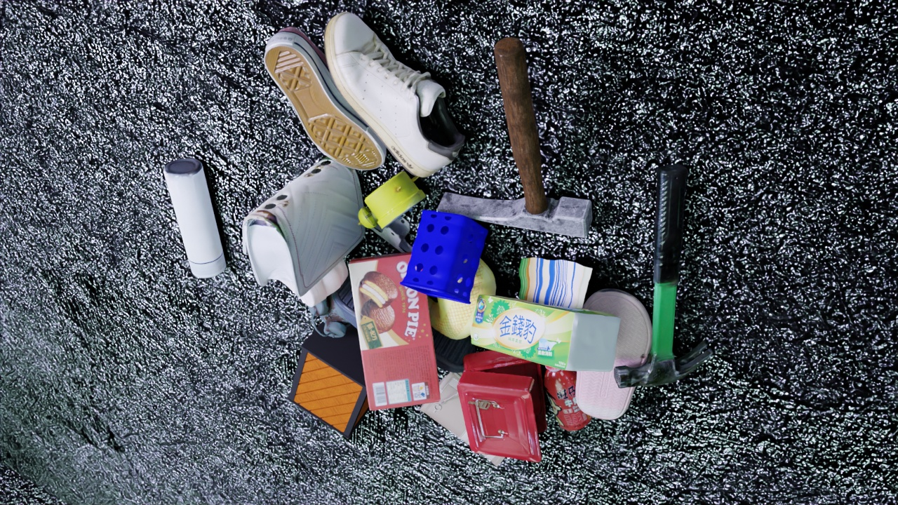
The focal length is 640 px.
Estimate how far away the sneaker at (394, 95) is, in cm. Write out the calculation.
Edge pixels: (331, 18), (452, 161)
True span across the line of sight: about 24.3 cm
Span in the image = sqrt((452 - 331)^2 + (161 - 18)^2) = 187 px
Distance from the camera = focal length * true span / span in the image = 640 * 24.3 / 187 = 83.2 cm
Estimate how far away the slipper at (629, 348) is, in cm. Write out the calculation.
Edge pixels: (620, 290), (608, 420)
True span across the line of sight: about 19.3 cm
Span in the image = sqrt((620 - 608)^2 + (420 - 290)^2) = 131 px
Distance from the camera = focal length * true span / span in the image = 640 * 19.3 / 131 = 94.3 cm
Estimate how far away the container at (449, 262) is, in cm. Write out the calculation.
Edge pixels: (455, 213), (434, 297)
True span across the line of sight: about 12.5 cm
Span in the image = sqrt((455 - 434)^2 + (297 - 213)^2) = 87 px
Distance from the camera = focal length * true span / span in the image = 640 * 12.5 / 87 = 92.0 cm
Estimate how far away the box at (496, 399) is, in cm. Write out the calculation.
Edge pixels: (502, 353), (503, 457)
True span across the line of sight: about 16.9 cm
Span in the image = sqrt((503 - 502)^2 + (457 - 353)^2) = 104 px
Distance from the camera = focal length * true span / span in the image = 640 * 16.9 / 104 = 104.0 cm
